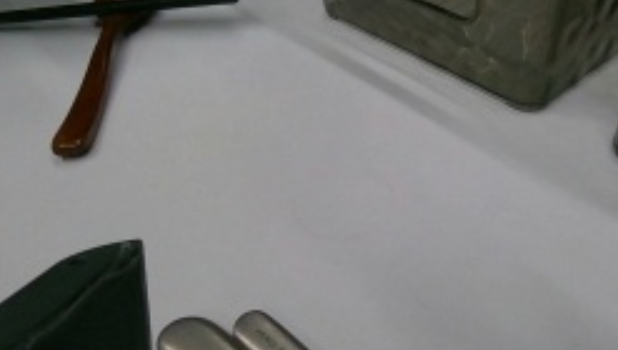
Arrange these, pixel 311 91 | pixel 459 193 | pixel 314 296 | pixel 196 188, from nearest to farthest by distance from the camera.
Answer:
pixel 314 296 → pixel 459 193 → pixel 196 188 → pixel 311 91

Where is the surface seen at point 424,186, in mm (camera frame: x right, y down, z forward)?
(45, 4, 209)

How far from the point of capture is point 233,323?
173 millimetres

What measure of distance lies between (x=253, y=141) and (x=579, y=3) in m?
0.144

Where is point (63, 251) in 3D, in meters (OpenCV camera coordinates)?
(-0.092, 0.029, 0.211)

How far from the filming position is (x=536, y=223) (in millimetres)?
187

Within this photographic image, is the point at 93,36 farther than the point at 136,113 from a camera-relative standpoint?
Yes

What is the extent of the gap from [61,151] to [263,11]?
14.7cm

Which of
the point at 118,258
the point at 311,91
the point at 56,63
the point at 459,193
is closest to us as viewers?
the point at 118,258

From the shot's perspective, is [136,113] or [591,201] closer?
[591,201]

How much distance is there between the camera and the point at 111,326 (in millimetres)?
76

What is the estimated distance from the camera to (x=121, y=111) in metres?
0.277

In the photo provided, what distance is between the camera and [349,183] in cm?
21.6

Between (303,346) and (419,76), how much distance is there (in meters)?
0.153

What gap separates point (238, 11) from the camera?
0.340 m

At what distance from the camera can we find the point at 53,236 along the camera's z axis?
0.218 meters

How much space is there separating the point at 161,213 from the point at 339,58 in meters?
0.125

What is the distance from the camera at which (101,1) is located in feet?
1.140

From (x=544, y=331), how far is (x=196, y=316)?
0.110 metres

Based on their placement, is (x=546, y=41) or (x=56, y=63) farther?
(x=56, y=63)

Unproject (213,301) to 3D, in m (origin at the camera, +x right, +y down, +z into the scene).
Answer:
(-0.032, 0.043, 0.184)

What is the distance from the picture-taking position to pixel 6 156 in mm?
263

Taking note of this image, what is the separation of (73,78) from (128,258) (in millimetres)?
256
